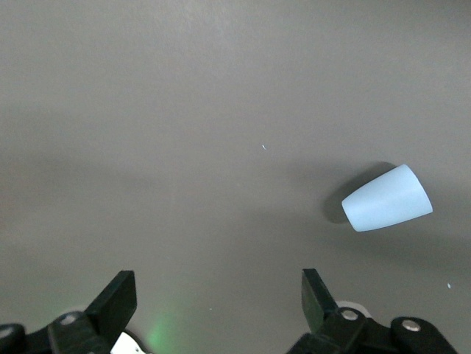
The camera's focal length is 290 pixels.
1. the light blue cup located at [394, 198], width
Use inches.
2.8 inches
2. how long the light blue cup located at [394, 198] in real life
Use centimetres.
10.6 centimetres
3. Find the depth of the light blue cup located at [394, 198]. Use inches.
15.7 inches
